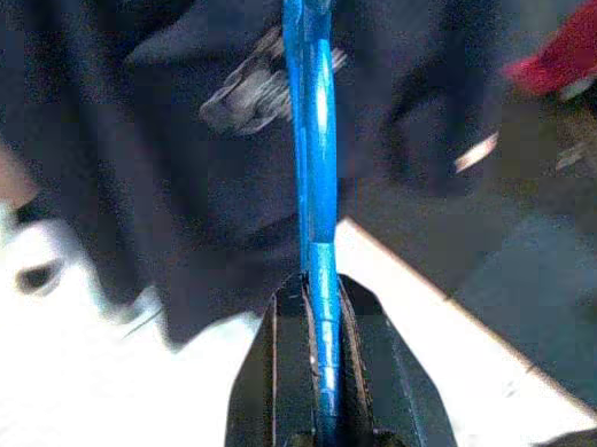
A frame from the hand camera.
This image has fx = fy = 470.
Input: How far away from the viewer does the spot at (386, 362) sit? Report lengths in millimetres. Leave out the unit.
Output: 74
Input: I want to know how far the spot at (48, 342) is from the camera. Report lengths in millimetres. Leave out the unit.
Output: 833
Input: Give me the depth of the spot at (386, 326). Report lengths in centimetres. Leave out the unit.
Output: 8.2
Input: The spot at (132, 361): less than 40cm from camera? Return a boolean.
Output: False
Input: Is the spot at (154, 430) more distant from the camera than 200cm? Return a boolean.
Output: False
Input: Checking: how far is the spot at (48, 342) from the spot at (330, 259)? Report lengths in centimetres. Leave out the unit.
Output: 90.4
